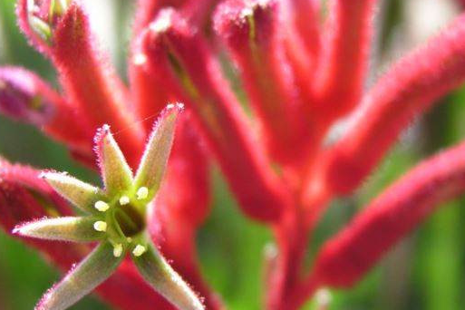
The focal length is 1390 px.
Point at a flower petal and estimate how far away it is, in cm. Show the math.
Pixel: (158, 151)
Endpoints: (147, 199), (174, 103)
Size in pixels = √((174 − 147)² + (199 − 103)²) = 100 px
True size ≈ 1.0 cm
Distance = focal length × true size / size in pixels = 1390 × 1.0 / 100 = 13.9 cm
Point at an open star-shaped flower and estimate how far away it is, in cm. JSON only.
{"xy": [113, 225], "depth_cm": 14.2}
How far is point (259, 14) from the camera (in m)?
0.153
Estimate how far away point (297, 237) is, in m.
0.167
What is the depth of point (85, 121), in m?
0.154
